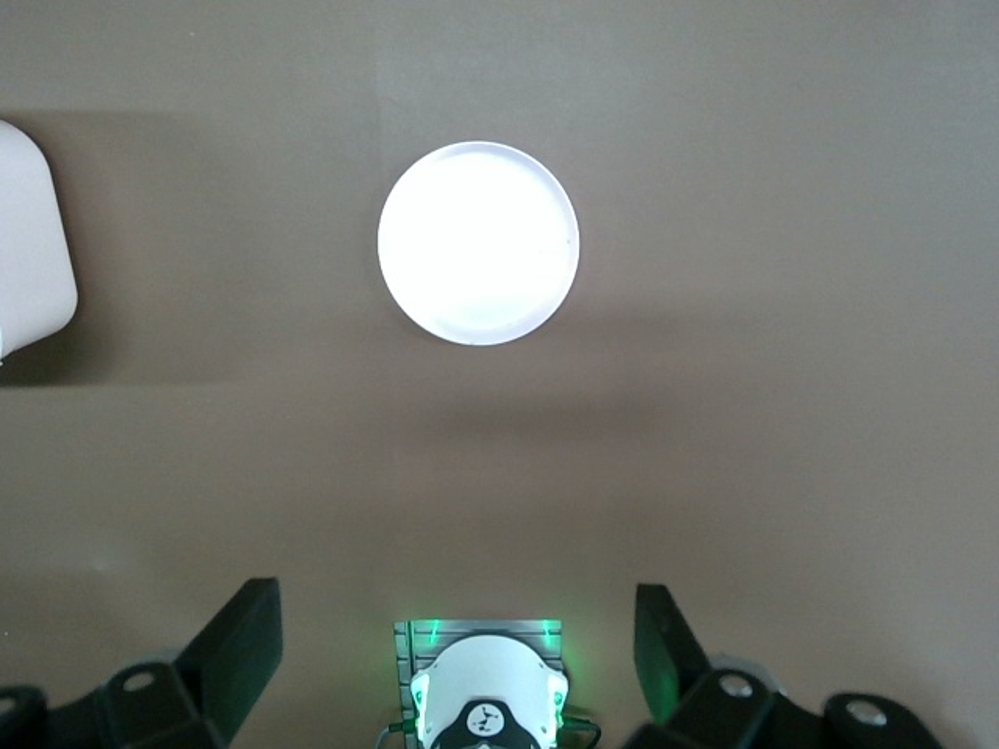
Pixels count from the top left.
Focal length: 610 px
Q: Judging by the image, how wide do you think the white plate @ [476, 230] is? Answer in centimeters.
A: 18.6
